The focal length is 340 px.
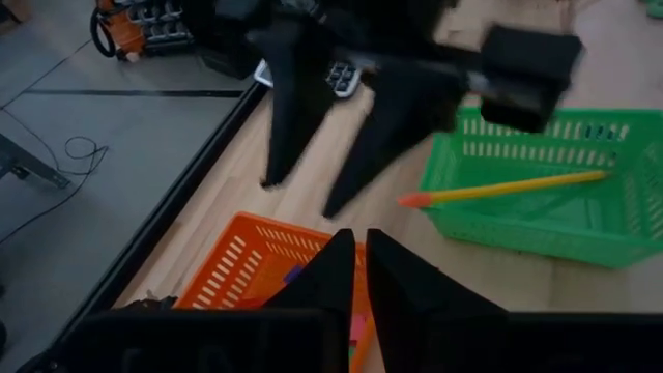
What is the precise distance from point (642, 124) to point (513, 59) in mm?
186

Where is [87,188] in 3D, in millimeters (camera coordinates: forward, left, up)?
(2142, 1587, 9)

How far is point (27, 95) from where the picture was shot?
3516 mm

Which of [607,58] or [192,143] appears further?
[192,143]

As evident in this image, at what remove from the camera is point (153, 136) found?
89.58 inches

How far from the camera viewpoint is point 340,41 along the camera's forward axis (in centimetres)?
16.9

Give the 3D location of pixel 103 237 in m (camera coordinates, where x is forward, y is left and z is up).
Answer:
(1.792, 1.243, -0.261)

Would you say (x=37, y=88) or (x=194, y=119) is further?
(x=37, y=88)

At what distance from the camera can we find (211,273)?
0.916 ft

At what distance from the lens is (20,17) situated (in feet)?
14.240

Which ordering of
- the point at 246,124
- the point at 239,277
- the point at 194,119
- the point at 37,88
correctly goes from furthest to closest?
the point at 37,88 > the point at 194,119 > the point at 246,124 > the point at 239,277

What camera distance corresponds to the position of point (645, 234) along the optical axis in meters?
0.210

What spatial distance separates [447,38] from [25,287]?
90.67 inches

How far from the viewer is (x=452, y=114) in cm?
16.5

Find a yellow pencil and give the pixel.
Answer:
(509,189)

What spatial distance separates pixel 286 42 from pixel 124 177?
2298 mm

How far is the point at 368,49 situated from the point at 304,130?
5.3cm

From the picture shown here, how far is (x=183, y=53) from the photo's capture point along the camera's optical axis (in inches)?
117.14
